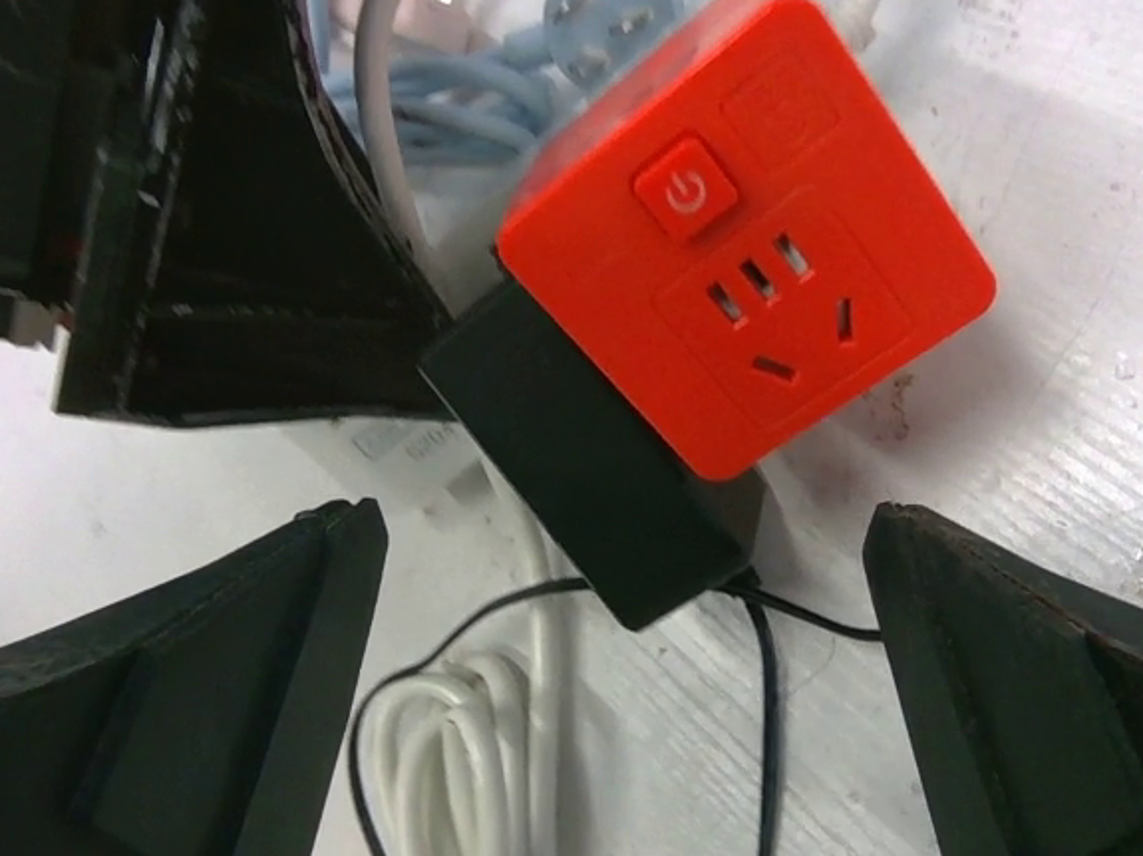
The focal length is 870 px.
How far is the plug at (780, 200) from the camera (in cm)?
12.8
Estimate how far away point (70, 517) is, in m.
0.353
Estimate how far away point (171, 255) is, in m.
0.152
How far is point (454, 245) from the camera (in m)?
0.272
